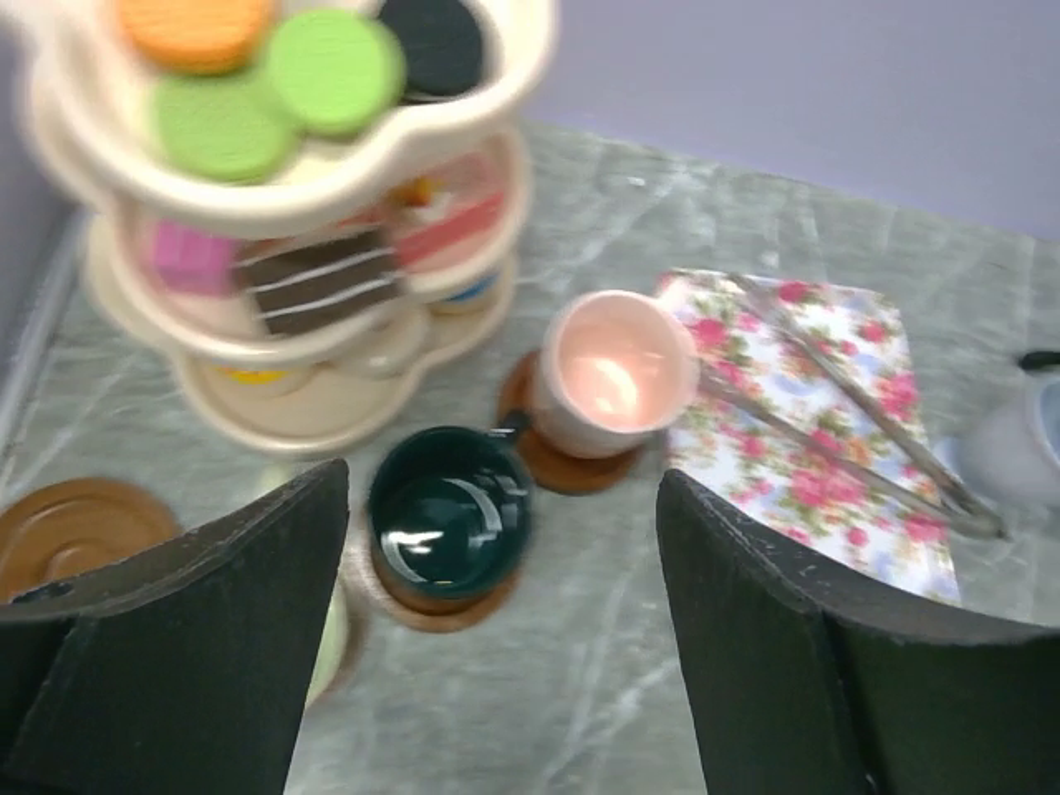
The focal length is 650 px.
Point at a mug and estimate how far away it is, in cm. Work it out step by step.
Location: (616, 373)
Endpoints: (545, 439), (669, 315)
Apparent span = sqrt((669 - 545)^2 + (439 - 315)^2) = 175 px
True span: about 11.0 cm
Depth = focal length * true span / apparent span = 650 * 11.0 / 175 = 40.9 cm
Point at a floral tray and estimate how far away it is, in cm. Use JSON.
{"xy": [785, 487], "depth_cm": 47.4}
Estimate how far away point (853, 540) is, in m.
0.471
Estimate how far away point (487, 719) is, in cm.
38.8
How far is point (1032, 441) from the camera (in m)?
0.427
